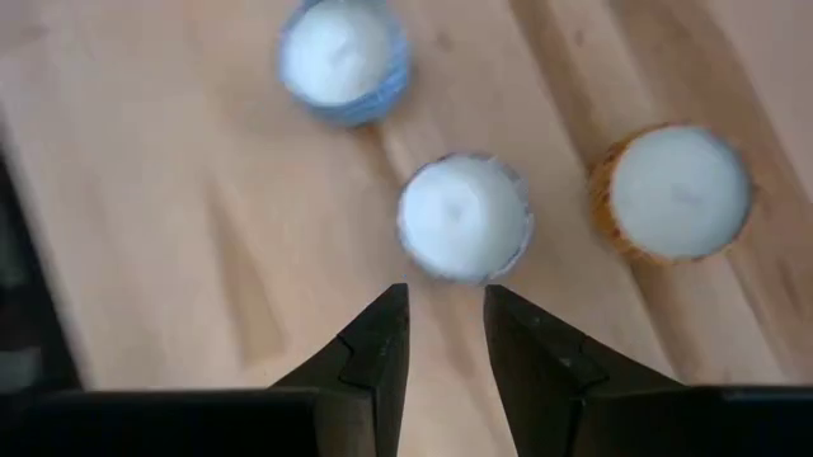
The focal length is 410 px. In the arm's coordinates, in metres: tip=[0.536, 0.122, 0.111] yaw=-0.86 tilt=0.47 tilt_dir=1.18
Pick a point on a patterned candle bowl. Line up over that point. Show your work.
Patterned candle bowl: pixel (464, 218)
Where the gripper would land: (482, 277)
Error right in the picture ≈ -0.006 m
Error up in the picture ≈ 0.028 m
Picture right, in the arm's axes = (cos(yaw), sin(yaw)) = (cos(-0.86), sin(-0.86)) = (0.652, -0.758)
Picture up, in the arm's axes = (-sin(yaw), cos(yaw)) = (0.758, 0.652)
Move = error right × picture right + error up × picture up = -0.006 × (0.652, -0.758) + 0.028 × (0.758, 0.652) = (0.017, 0.023) m
Target = tip + move = (0.536, 0.122) + (0.017, 0.023) = (0.553, 0.145) m
Distance to move = √(0.017² + 0.023²) = 0.029 m
Already lined up (within 0.02 m)? 0.029 ≥ 0.02, so no
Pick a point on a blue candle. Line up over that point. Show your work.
Blue candle: pixel (343, 57)
Where the gripper would land: (482, 277)
Error right in the picture ≈ -0.062 m
Error up in the picture ≈ 0.105 m
Picture right, in the arm's axes = (cos(yaw), sin(yaw)) = (cos(-0.86), sin(-0.86)) = (0.652, -0.758)
Picture up, in the arm's axes = (-sin(yaw), cos(yaw)) = (0.758, 0.652)
Move = error right × picture right + error up × picture up = -0.062 × (0.652, -0.758) + 0.105 × (0.758, 0.652) = (0.039, 0.115) m
Target = tip + move = (0.536, 0.122) + (0.039, 0.115) = (0.575, 0.237) m
Distance to move = √(0.039² + 0.115²) = 0.121 m
Already lined up (within 0.02 m)? 0.121 ≥ 0.02, so no
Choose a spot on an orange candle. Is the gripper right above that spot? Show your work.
Orange candle: pixel (671, 191)
Where the gripper would land: (482, 277)
Error right in the picture ≈ 0.079 m
Error up in the picture ≈ 0.039 m
Picture right, in the arm's axes = (cos(yaw), sin(yaw)) = (cos(-0.86), sin(-0.86)) = (0.652, -0.758)
Picture up, in the arm's axes = (-sin(yaw), cos(yaw)) = (0.758, 0.652)
Move = error right × picture right + error up × picture up = 0.079 × (0.652, -0.758) + 0.039 × (0.758, 0.652) = (0.081, -0.034) m
Target = tip + move = (0.536, 0.122) + (0.081, -0.034) = (0.617, 0.088) m
Distance to move = √(0.081² + (-0.034)²) = 0.088 m
Lined up (within 0.02 m)? 0.088 ≥ 0.02, so no
